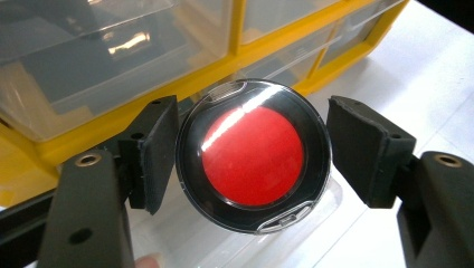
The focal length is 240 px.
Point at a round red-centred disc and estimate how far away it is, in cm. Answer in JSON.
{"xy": [252, 147], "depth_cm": 8.9}
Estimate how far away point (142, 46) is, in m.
0.112
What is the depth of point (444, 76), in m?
0.352
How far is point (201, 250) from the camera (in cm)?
20.7
